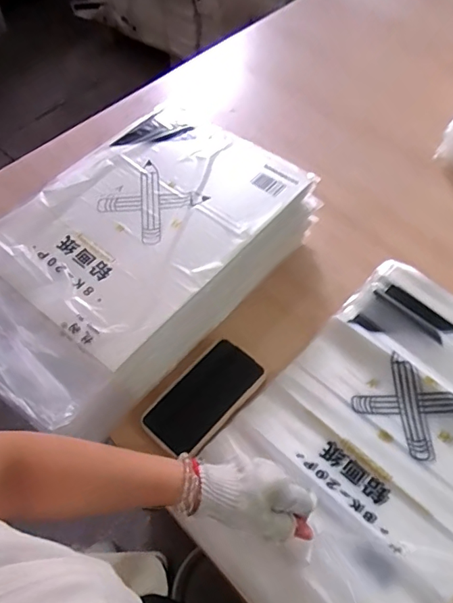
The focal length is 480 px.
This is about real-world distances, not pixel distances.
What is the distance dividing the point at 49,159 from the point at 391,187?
643 mm

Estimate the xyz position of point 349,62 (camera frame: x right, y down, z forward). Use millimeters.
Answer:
(254, -495, 1065)

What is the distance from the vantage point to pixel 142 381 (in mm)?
565

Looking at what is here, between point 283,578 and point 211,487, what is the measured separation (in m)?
0.135

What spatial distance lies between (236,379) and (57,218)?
0.317 metres

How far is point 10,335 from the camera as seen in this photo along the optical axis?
536 mm

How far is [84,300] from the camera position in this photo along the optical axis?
1.847 feet

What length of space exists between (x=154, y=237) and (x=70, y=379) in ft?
0.694

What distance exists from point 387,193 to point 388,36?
0.435m

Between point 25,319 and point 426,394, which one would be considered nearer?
point 25,319

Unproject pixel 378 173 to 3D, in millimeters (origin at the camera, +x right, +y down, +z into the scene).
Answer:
(279, -234, 928)

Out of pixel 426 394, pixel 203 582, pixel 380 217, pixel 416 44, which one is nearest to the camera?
pixel 426 394

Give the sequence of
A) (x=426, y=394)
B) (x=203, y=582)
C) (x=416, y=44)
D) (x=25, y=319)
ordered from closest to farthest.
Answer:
(x=25, y=319)
(x=426, y=394)
(x=203, y=582)
(x=416, y=44)

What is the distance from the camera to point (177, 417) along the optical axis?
598mm

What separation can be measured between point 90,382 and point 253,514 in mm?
219

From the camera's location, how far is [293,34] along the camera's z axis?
1.090 meters

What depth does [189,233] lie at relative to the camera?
613mm

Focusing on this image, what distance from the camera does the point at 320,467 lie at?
56.4 centimetres

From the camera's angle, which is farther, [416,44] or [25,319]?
[416,44]

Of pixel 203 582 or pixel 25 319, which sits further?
pixel 203 582

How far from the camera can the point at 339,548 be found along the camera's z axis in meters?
0.478

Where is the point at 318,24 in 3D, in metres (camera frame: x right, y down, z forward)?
(0.198, -0.602, 1.122)

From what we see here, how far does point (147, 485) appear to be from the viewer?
429 mm
